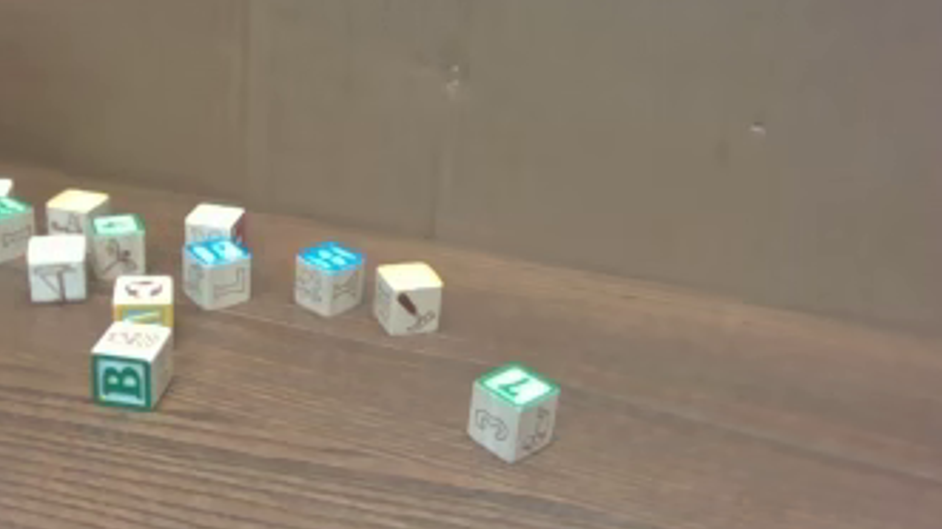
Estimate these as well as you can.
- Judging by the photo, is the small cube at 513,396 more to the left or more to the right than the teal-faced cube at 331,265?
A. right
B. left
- A.
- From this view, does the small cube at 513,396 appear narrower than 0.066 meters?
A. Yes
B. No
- A.
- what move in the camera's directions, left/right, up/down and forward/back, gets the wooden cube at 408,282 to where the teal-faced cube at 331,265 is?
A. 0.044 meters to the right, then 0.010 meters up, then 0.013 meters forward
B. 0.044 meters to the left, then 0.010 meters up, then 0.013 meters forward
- B.
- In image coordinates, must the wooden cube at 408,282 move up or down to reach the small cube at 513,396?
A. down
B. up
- A.
